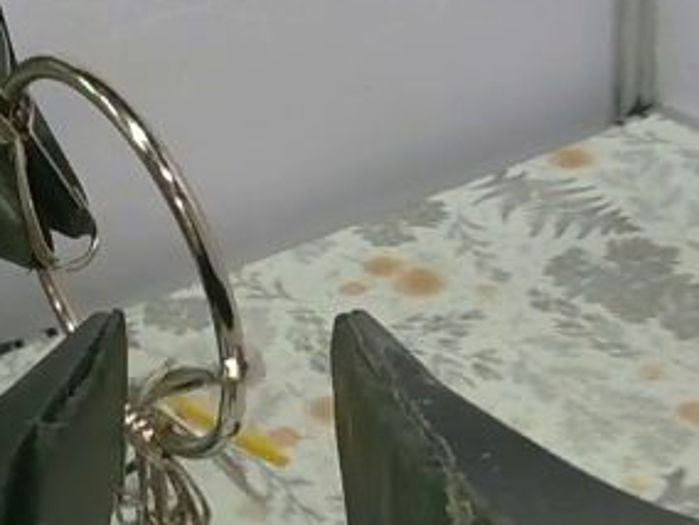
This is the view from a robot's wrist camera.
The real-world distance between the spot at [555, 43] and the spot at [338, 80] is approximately 24.1 centimetres.
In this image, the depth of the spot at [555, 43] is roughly 97.9 centimetres.
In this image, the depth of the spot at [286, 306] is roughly 77.7 centimetres.
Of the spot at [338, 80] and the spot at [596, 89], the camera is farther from the spot at [596, 89].
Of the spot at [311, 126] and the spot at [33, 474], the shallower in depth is the spot at [33, 474].
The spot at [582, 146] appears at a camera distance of 95.0 centimetres.
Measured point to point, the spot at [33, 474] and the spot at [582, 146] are 91.1 centimetres apart.
